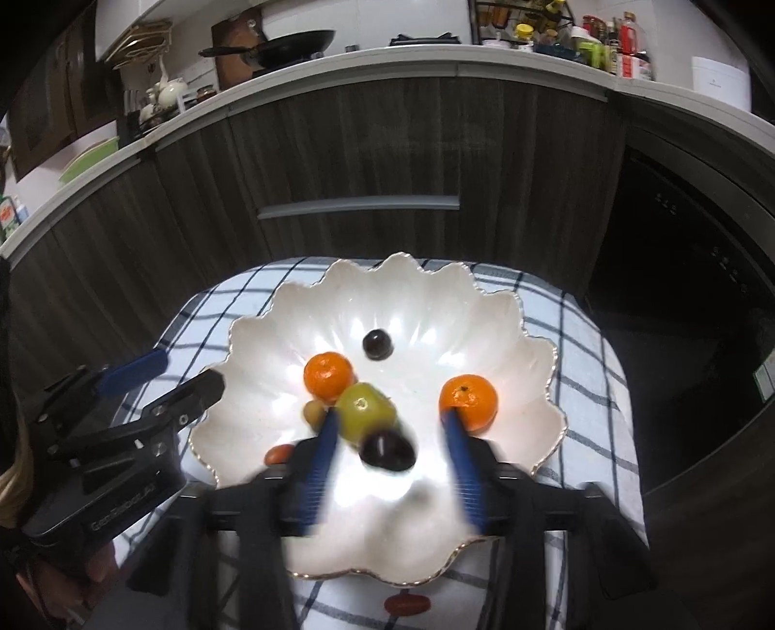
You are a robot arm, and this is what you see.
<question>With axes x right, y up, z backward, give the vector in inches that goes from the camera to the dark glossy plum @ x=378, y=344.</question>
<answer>[-0.5, -0.4, -10.9]</answer>
